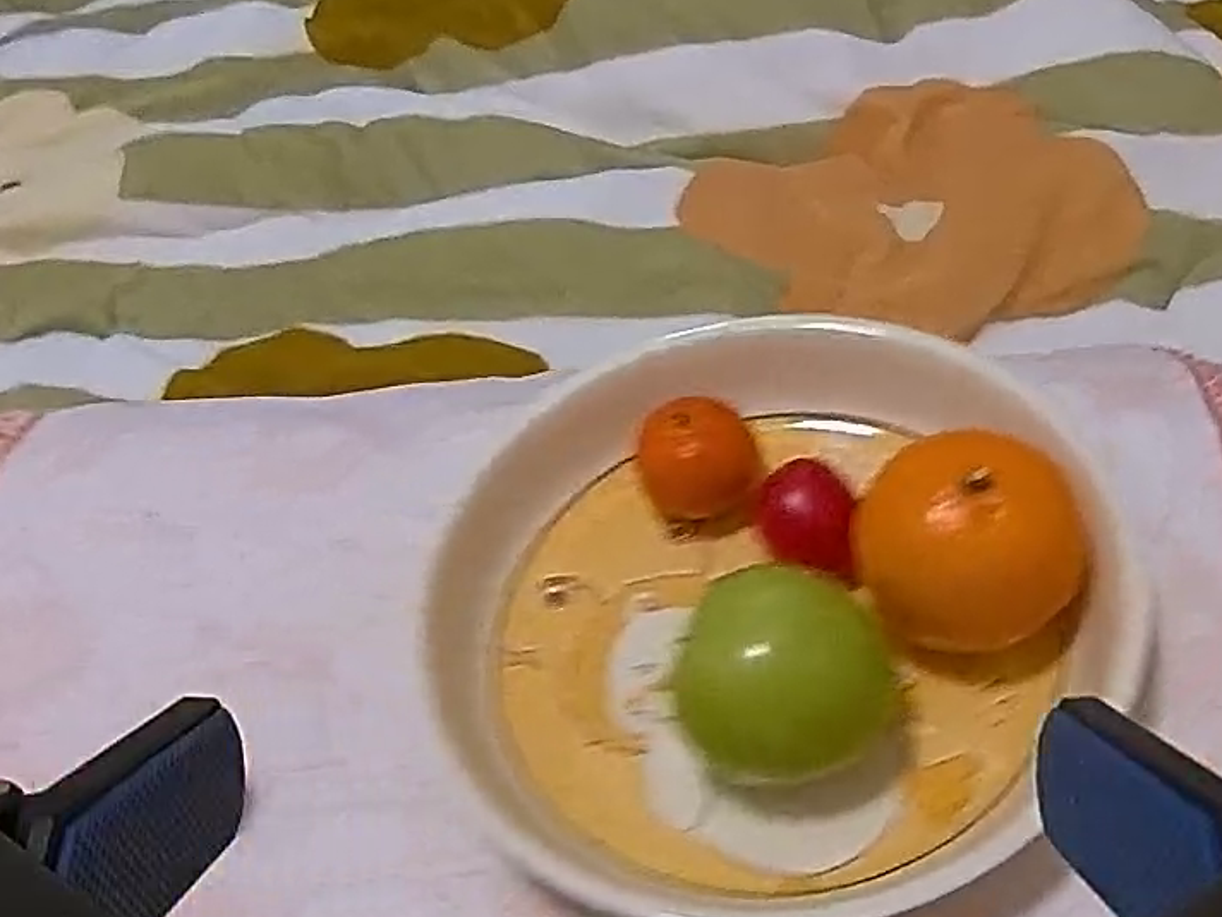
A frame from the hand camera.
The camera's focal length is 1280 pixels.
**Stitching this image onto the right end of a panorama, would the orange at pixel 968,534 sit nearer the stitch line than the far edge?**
no

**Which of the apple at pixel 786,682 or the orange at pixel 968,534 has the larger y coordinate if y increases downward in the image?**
the apple

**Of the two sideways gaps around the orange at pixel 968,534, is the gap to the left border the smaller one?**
no

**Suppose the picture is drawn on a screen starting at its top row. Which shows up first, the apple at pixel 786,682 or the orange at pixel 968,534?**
the orange

